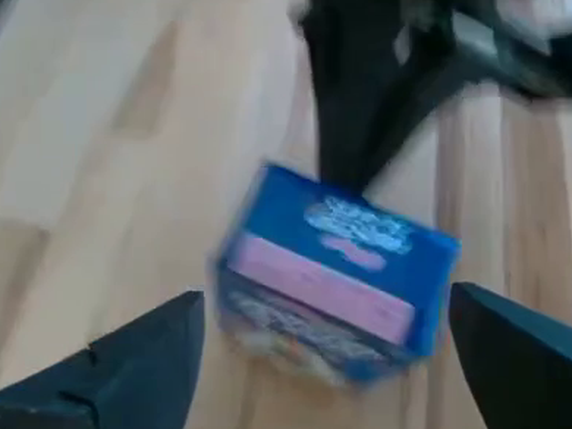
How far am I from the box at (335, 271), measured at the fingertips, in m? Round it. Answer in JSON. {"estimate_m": 0.04}
